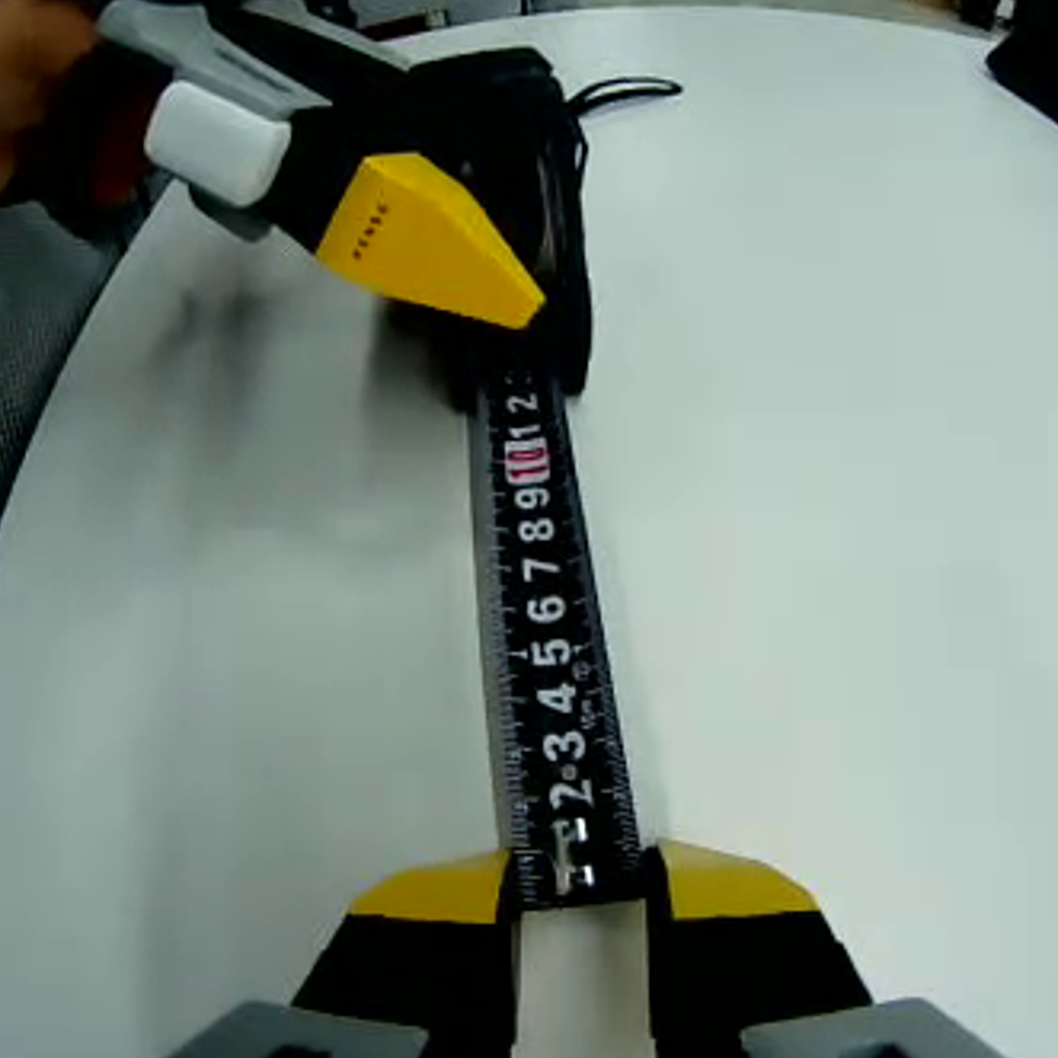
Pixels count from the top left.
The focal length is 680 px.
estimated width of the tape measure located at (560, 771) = 0.024 m
